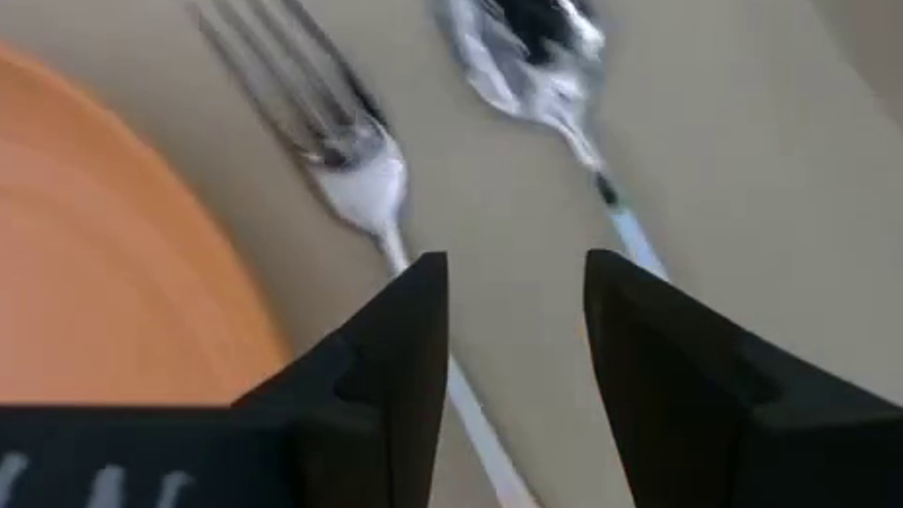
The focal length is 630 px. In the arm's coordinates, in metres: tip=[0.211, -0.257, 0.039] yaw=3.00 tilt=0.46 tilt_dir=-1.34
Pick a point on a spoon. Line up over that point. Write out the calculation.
Spoon: pixel (513, 8)
Where the gripper would land: (526, 259)
Gap right in the picture ≈ -0.002 m
Gap up in the picture ≈ 0.055 m
Picture right, in the arm's axes = (cos(yaw), sin(yaw)) = (cos(3.00), sin(3.00)) = (-0.990, 0.141)
Picture up, in the arm's axes = (-sin(yaw), cos(yaw)) = (-0.141, -0.990)
Move = gap right × picture right + gap up × picture up = -0.002 × (-0.990, 0.141) + 0.055 × (-0.141, -0.990) = (-0.006, -0.055) m
New position = tip + move = (0.211, -0.257) + (-0.006, -0.055) = (0.205, -0.312) m
Distance to move = √((-0.006)² + (-0.055)²) = 0.055 m
Lined up before the move (within 0.02 m)? 0.055 ≥ 0.02, so no
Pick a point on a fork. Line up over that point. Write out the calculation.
Fork: pixel (290, 69)
Where the gripper would land: (526, 259)
Gap right in the picture ≈ -0.057 m
Gap up in the picture ≈ 0.044 m
Picture right, in the arm's axes = (cos(yaw), sin(yaw)) = (cos(3.00), sin(3.00)) = (-0.990, 0.141)
Picture up, in the arm's axes = (-sin(yaw), cos(yaw)) = (-0.141, -0.990)
Move = gap right × picture right + gap up × picture up = -0.057 × (-0.990, 0.141) + 0.044 × (-0.141, -0.990) = (0.050, -0.052) m
New position = tip + move = (0.211, -0.257) + (0.050, -0.052) = (0.261, -0.309) m
Distance to move = √(0.050² + (-0.052)²) = 0.072 m
Lined up before the move (within 0.02 m)? 0.072 ≥ 0.02, so no
